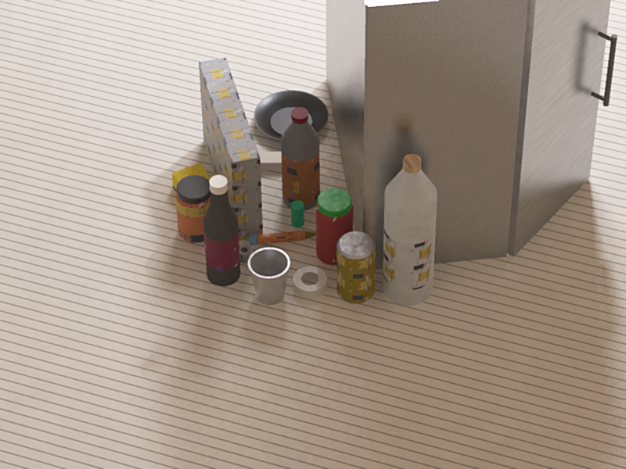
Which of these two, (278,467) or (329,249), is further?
(329,249)

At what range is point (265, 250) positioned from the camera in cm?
372.1

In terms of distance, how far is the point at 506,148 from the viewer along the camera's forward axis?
3616mm

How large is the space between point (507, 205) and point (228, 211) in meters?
0.49

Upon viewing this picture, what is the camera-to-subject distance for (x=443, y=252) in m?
3.78

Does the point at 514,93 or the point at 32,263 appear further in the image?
the point at 32,263

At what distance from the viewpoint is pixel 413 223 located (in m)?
3.58

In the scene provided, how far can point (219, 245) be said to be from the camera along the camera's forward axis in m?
3.69

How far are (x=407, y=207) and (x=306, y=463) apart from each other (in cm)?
45.7

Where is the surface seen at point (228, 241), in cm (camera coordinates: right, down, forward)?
(-14.5, 1.1, 369.1)

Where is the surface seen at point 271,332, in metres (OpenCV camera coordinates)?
(-0.072, 0.169, 3.694)

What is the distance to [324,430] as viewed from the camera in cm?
354.4

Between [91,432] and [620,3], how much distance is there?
1.47 meters

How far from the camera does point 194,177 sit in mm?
3797

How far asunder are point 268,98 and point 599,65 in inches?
26.82

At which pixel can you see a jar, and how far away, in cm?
[192,206], 377.1 cm

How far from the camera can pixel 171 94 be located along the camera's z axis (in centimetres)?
411.7
